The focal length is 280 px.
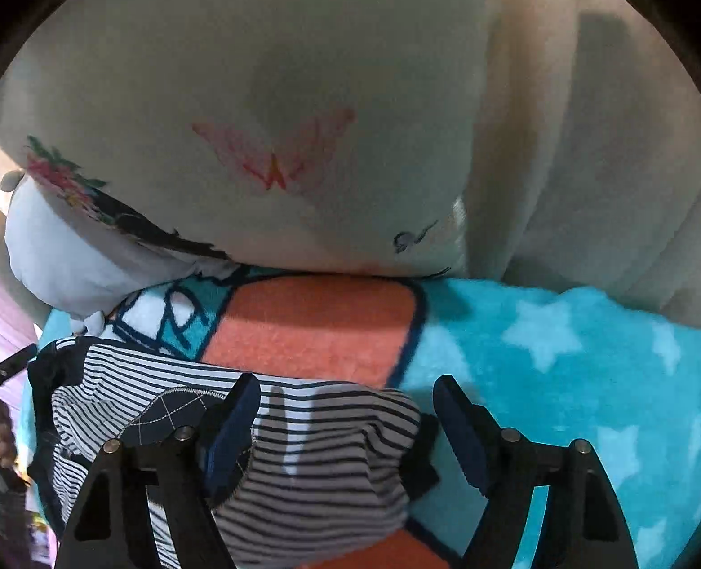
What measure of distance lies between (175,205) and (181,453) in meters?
0.088

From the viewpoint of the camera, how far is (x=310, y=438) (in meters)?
0.108

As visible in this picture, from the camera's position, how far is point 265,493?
0.295 feet

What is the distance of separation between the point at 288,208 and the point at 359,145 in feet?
0.117

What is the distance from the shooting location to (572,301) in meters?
0.150

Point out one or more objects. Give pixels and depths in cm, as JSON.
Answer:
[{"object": "floral pillow", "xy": [269, 128], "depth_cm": 6.1}, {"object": "starred blanket", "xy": [575, 353], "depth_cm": 12.9}]

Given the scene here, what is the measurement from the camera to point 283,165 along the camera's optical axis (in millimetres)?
74

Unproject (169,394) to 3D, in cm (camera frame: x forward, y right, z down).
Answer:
(15.4, -12.9, 7.6)

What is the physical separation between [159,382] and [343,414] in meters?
0.152

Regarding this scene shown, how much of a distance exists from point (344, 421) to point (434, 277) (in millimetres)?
113

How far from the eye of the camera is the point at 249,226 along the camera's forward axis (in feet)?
0.344

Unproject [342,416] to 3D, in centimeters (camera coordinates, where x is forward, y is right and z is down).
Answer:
(11.0, -0.3, 5.7)

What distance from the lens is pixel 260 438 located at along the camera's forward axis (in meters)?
0.121

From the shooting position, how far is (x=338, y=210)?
9.5 cm

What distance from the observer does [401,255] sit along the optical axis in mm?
135

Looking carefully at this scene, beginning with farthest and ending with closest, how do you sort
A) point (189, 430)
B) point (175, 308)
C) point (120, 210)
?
point (175, 308)
point (120, 210)
point (189, 430)

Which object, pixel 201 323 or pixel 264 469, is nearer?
pixel 264 469

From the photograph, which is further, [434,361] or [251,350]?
[251,350]
